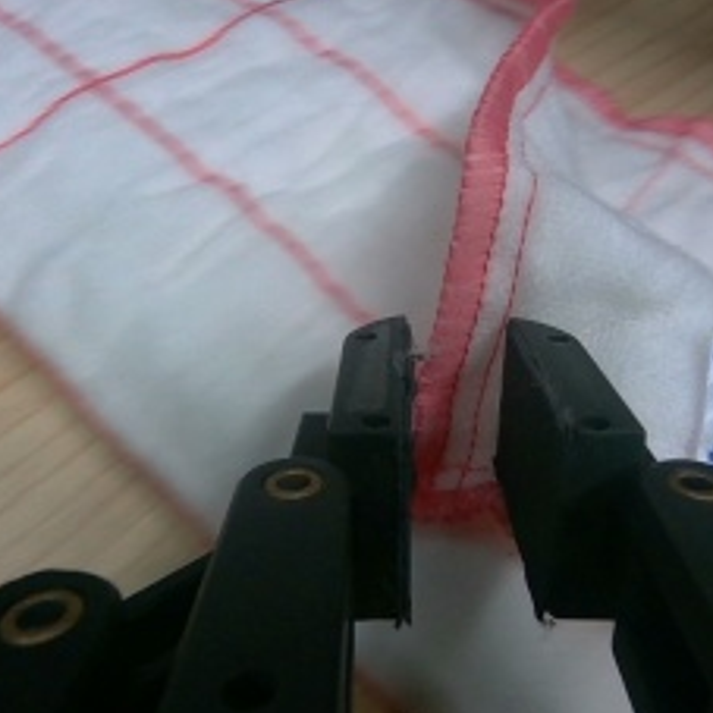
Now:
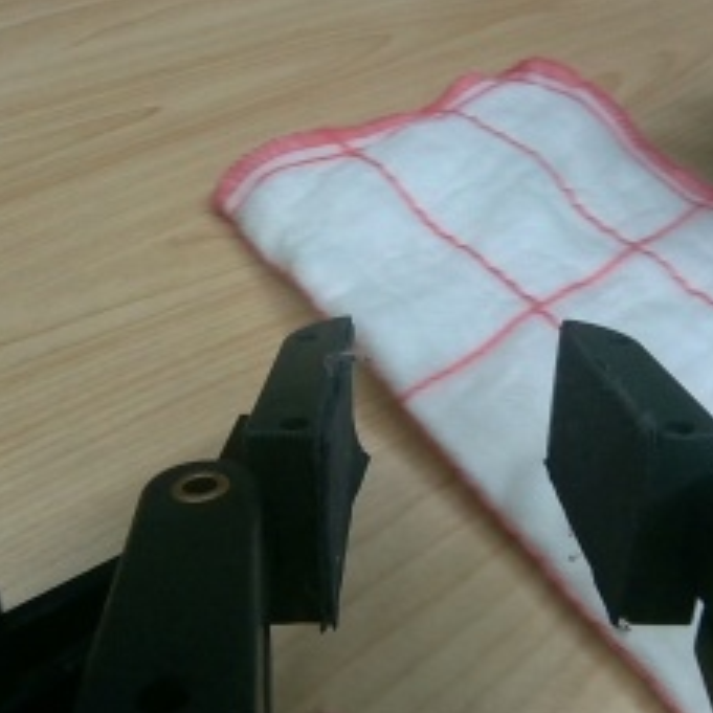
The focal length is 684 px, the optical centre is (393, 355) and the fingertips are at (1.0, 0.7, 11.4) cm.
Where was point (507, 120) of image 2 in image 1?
out of view
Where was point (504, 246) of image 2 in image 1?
[68, 17]
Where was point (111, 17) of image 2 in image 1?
out of view
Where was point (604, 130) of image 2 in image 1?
out of view
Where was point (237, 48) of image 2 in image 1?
out of view
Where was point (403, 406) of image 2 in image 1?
out of view
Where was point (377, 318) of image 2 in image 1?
out of view
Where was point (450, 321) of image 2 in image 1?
out of view
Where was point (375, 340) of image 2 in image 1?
out of view
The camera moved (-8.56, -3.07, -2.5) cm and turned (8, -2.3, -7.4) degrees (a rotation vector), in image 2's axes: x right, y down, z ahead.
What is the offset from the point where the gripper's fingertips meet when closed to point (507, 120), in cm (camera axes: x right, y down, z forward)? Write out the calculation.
Same point in image 1: out of view, so can't triangulate
Estimated depth: about 22.4 cm
Right of the camera = (x - centre x) * depth / focal length = (507 - 393) * 22.4 / 684 = 3.7 cm
Down from the camera = (y - centre y) * depth / focal length = (120 - 355) * 22.4 / 684 = -7.7 cm
Offset = (right, down, depth) - fingertips = (3.7, -7.7, 22.4) - (1.0, 0.7, 11.4) = (2.7, -8.4, 11.0) cm
Between the fingers? no
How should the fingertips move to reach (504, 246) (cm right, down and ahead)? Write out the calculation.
Same point in image 1: (68, 17)
Lens distortion: small
With the camera's turn undone = (68, 17) rotated by (-8, 2.3, 7.4) degrees = (155, 99)
Disparity in x = 155 - 504 = -349 px
Pixels from centre = 155 - 393 = -238 px
Depth = (focal length * move right - pixels from centre * move ahead) / disparity = (684 * (-8.56) - (-238) * (-2.5)) / (-349) = (-5855.04 - 595) / (-349) = -6450.04 / (-349) = 18.5 cm
Right of the camera = (x - centre x) * depth / focal length = (504 - 393) * 18.5 / 684 = 3.0 cm
Down from the camera = (y - centre y) * depth / focal length = (246 - 355) * 18.5 / 684 = -2.9 cm
Offset = (right, down, depth) - fingertips = (3.0, -2.9, 18.5) - (1.0, 0.7, 11.4) = (2.0, -3.6, 7.1) cm
Between the fingers? no
